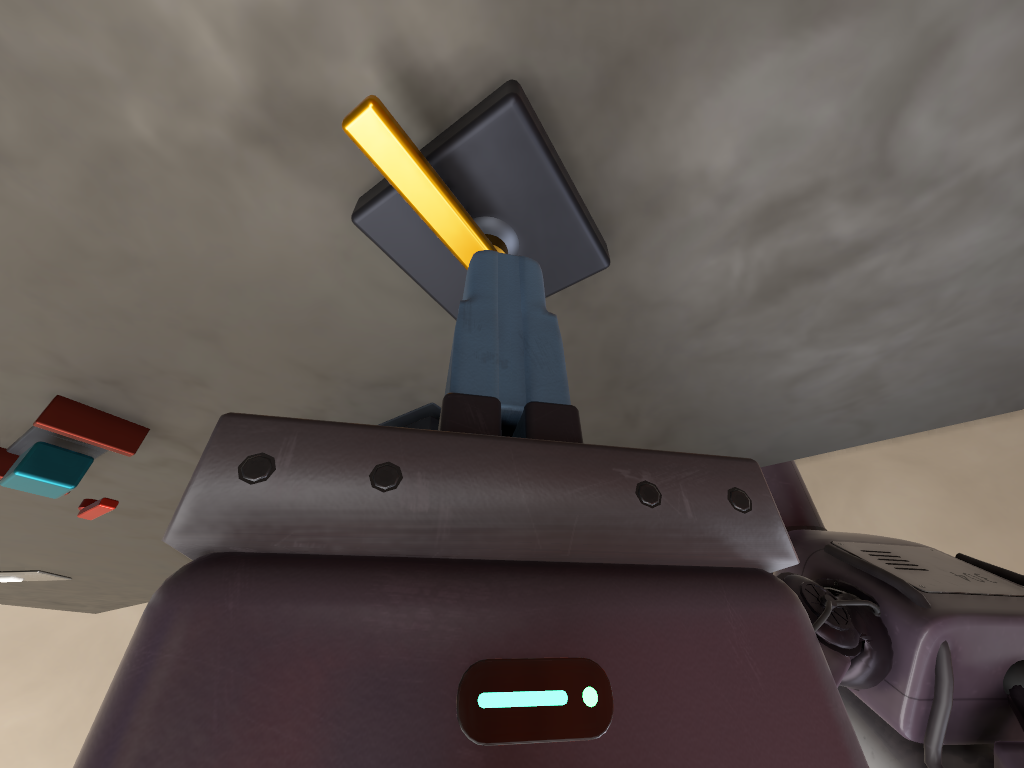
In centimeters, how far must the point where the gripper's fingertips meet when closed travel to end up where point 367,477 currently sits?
8.0

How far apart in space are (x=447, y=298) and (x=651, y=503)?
0.649 feet

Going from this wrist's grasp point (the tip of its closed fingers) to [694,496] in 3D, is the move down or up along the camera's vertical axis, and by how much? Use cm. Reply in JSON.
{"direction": "down", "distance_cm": 4.5}

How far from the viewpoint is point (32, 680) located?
1.635 meters

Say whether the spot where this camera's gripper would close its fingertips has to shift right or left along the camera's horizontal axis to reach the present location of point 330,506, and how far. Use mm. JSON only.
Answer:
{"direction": "left", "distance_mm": 20}

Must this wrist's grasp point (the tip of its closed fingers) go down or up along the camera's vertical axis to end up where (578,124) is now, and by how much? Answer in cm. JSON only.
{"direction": "up", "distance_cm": 9.1}

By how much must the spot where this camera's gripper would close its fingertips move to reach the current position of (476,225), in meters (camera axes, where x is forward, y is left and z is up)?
(0.058, 0.011, 0.047)

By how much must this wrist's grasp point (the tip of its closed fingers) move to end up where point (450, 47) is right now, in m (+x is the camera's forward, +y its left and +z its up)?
(0.034, 0.019, 0.108)

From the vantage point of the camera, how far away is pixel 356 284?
0.842 feet

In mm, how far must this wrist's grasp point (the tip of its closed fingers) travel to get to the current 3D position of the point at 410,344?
186

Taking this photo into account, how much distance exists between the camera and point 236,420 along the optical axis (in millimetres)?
62

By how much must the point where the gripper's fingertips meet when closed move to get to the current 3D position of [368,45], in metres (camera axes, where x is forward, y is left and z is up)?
(0.033, 0.051, 0.108)

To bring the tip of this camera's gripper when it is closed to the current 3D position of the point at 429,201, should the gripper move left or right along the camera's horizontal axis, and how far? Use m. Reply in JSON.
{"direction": "left", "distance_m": 0.030}

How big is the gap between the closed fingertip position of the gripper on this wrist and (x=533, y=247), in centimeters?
9.9

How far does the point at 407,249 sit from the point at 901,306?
32.0cm

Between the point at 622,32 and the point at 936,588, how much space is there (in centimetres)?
75.3

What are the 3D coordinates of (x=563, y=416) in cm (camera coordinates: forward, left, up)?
(8.2, -1.0, -0.7)

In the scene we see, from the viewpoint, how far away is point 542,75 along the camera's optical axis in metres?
0.170

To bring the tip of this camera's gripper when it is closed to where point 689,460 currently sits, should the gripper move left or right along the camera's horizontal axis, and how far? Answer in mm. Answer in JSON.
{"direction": "right", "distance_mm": 38}

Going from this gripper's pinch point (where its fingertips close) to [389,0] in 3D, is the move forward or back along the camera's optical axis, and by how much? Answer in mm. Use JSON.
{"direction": "forward", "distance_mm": 22}
